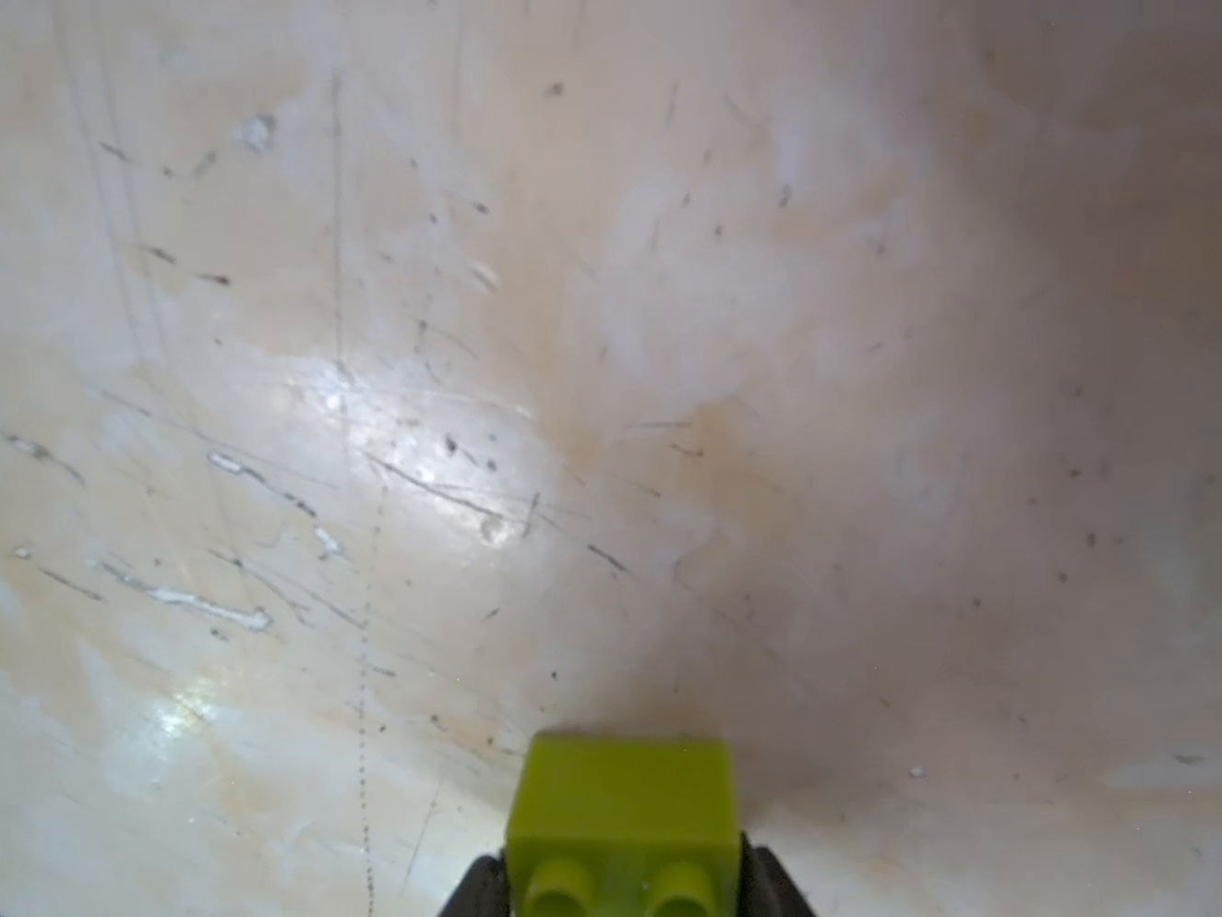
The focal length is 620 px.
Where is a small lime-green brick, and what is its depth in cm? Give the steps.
Position in the image: (626, 825)
Edges: (508, 878), (737, 887)
Span in the image = sqrt((737 - 508)^2 + (887 - 878)^2) = 229 px
Real span: about 3.1 cm
Distance from the camera = focal length * real span / span in the image = 620 * 3.1 / 229 = 8.4 cm
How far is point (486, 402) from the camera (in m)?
0.083
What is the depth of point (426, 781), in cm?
10.6
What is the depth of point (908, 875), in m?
0.105
